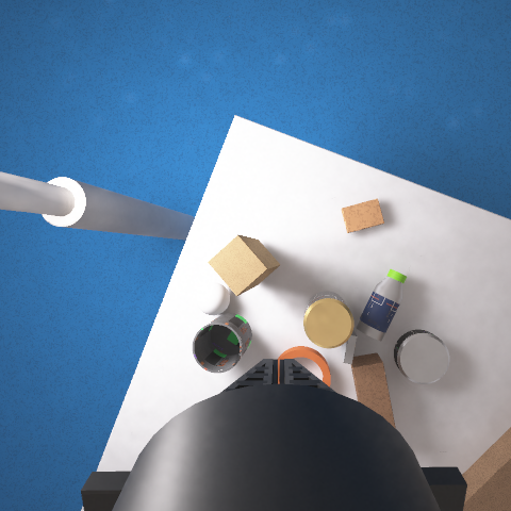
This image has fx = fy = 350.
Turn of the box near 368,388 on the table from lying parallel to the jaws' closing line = 79°
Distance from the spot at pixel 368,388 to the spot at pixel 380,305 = 13.3 cm
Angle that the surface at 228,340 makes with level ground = 0°
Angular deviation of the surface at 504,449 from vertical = 0°
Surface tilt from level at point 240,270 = 0°
